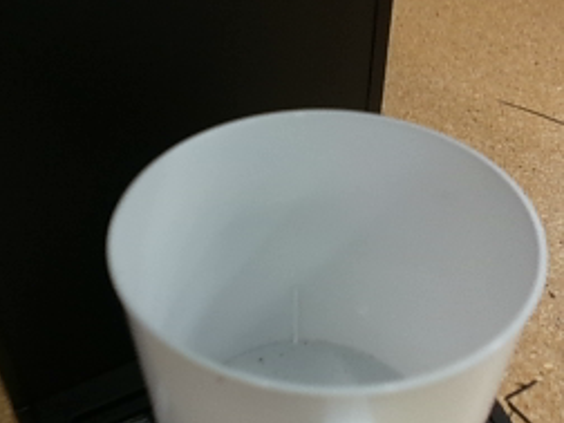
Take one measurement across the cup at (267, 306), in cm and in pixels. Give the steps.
Physical size ≈ 6.2 cm
Edges: (124, 306), (533, 306)
Size in pixels = 533 - 124 = 409 px
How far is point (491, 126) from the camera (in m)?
0.338
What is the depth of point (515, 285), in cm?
11.8
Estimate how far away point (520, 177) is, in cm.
30.5
